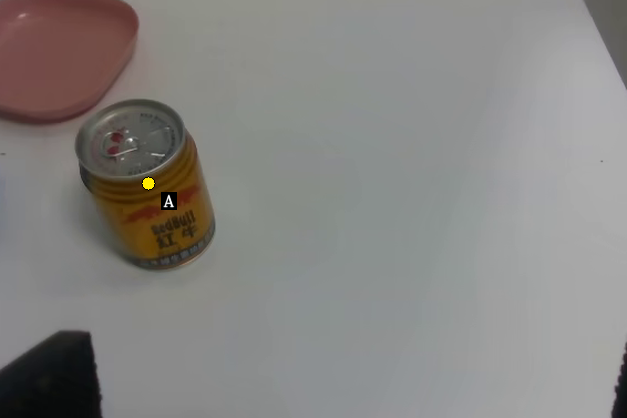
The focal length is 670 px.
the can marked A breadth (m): 0.06
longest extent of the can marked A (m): 0.11
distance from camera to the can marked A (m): 0.37
